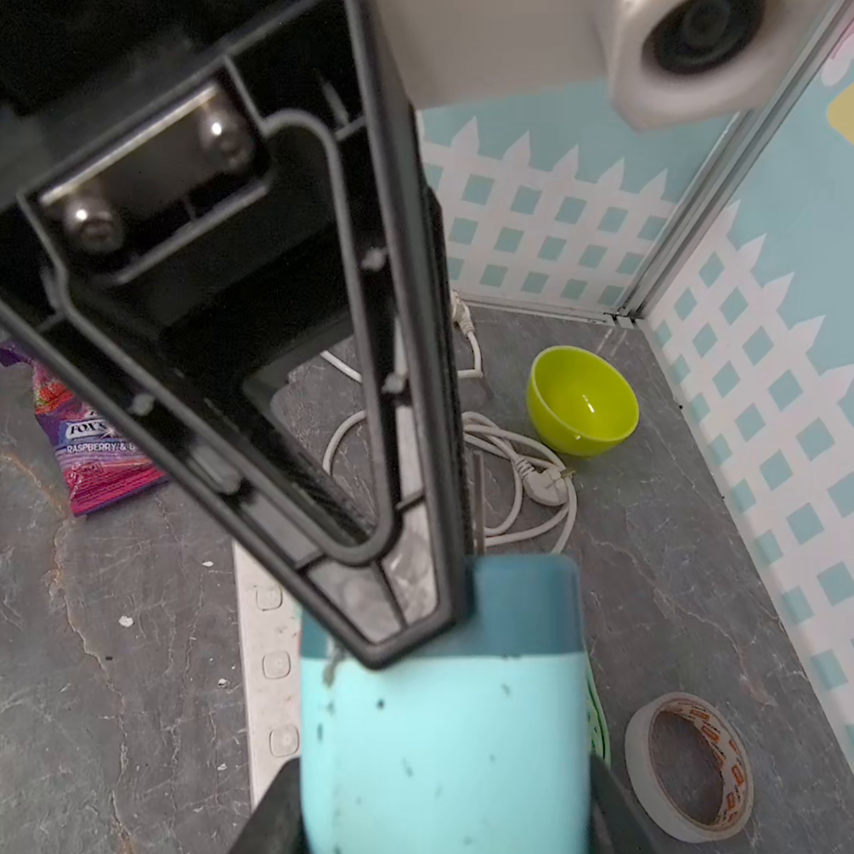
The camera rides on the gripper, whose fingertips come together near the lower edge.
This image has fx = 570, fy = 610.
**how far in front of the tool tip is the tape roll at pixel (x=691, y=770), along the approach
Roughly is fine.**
About 23 centimeters.

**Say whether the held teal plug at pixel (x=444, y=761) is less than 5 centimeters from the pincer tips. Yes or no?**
Yes.

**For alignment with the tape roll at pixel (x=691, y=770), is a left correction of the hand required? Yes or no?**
No.

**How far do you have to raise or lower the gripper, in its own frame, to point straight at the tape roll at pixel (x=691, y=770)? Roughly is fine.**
Down: 29 centimeters.

